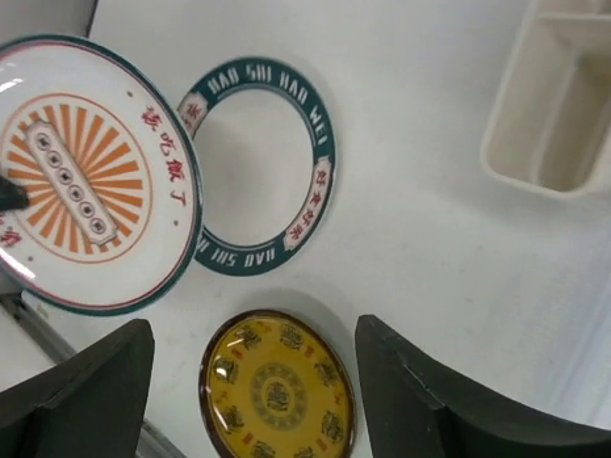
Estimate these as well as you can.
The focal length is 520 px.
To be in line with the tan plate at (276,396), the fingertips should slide 0.9 cm to the right.
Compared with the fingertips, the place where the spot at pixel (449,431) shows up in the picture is lower.
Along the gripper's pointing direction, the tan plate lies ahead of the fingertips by 10.1 cm.
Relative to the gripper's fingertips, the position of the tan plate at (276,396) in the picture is lower.
